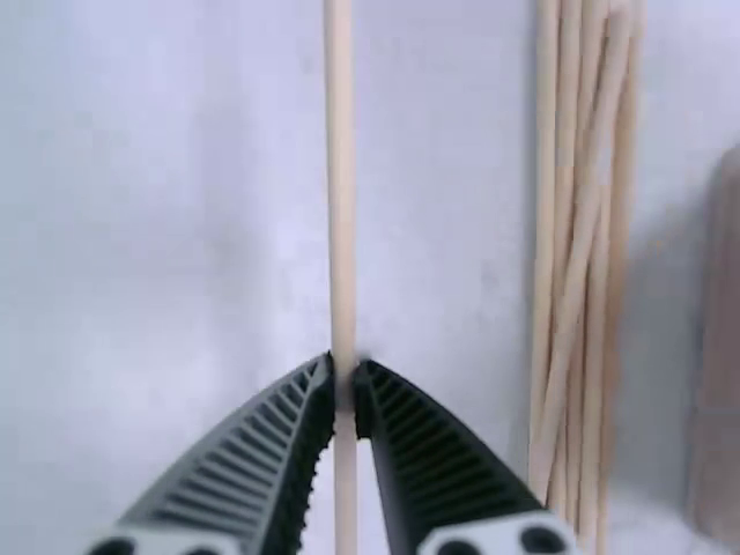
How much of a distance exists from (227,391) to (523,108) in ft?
0.45

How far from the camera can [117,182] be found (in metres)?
0.17

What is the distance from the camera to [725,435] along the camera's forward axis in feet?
0.55

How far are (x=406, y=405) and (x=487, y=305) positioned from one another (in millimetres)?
72

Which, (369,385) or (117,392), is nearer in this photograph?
(369,385)

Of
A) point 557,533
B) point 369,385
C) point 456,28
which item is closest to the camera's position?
point 557,533

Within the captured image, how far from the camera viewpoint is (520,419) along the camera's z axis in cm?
18.1

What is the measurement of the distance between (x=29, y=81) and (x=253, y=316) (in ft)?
0.34

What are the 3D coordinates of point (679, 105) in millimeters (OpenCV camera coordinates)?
(95, -53, 161)

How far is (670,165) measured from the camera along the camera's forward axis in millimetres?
165

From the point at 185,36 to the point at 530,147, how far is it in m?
0.11

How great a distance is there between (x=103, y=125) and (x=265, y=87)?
0.06m

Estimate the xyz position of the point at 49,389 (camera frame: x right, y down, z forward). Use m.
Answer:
(-0.116, 0.040, 0.189)

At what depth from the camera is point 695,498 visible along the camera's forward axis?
182 millimetres

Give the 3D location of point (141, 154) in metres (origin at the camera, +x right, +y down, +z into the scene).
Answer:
(-0.075, -0.041, 0.172)

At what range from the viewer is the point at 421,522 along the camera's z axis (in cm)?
8.3

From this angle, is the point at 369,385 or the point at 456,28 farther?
the point at 456,28

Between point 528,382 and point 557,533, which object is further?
point 528,382

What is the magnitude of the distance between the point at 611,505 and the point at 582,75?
145mm

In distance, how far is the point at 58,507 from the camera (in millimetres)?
196

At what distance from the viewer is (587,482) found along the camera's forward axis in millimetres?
182

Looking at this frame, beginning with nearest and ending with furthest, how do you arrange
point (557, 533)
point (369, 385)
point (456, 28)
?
point (557, 533) → point (369, 385) → point (456, 28)

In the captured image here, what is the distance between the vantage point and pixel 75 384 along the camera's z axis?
0.618 feet
